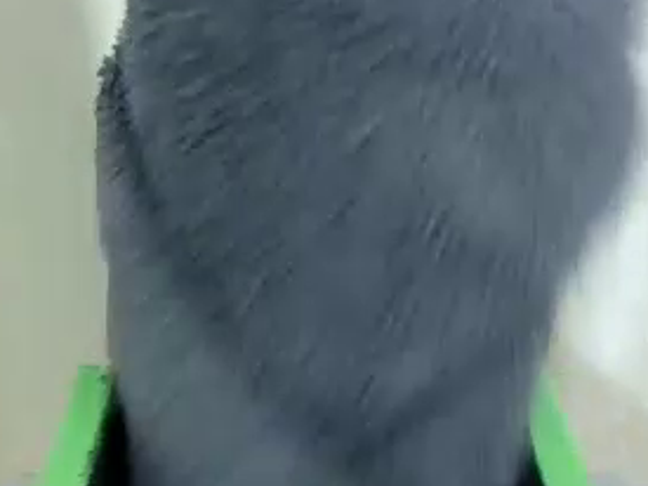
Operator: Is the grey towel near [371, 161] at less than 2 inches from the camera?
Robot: No
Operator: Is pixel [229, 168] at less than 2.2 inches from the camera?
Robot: No
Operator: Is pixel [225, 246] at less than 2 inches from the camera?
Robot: No
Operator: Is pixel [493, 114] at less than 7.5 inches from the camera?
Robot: Yes
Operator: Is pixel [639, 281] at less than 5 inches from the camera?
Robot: No
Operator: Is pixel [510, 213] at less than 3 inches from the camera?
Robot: No
